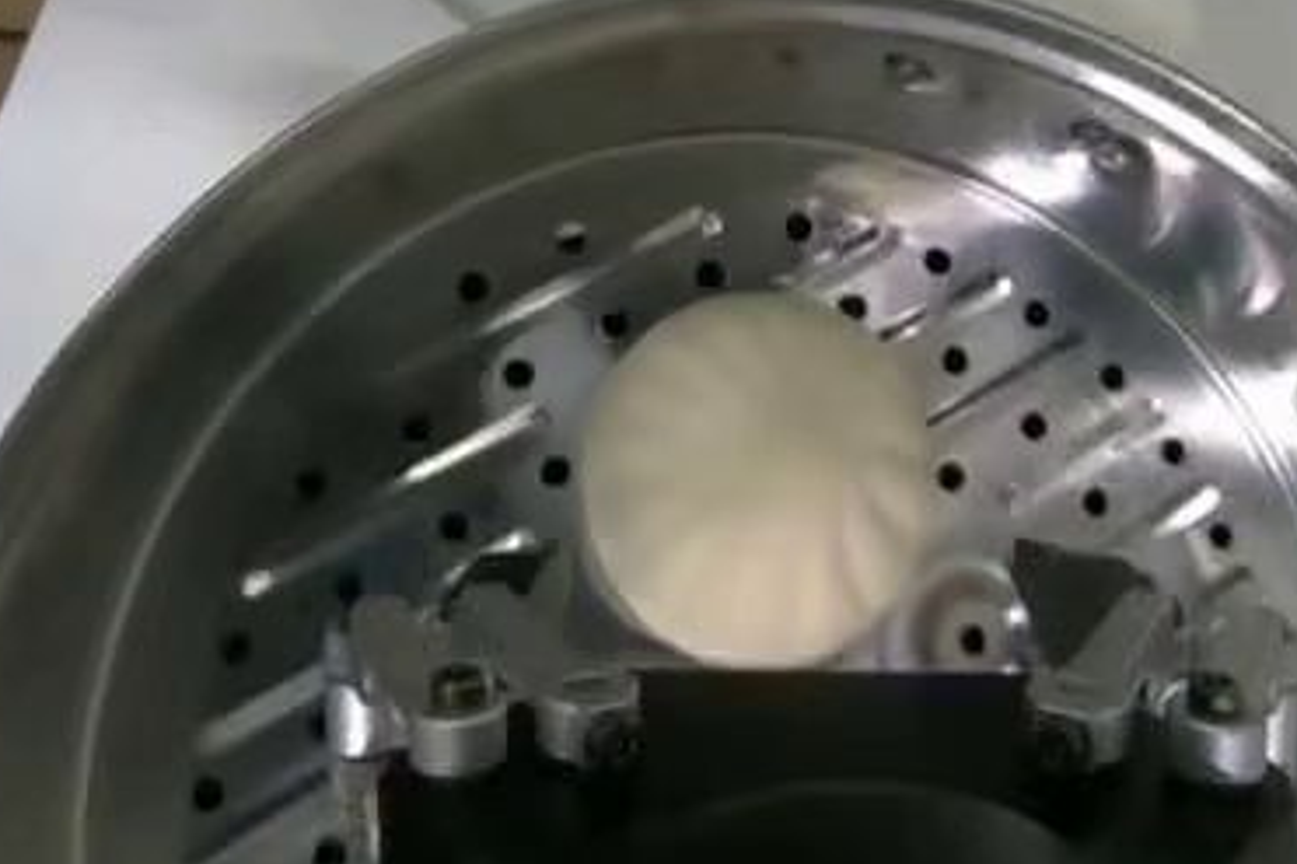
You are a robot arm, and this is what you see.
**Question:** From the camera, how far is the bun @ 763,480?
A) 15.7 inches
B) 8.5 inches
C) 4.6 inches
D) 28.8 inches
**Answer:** B

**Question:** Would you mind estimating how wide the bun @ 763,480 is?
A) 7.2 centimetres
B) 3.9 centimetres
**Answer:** A

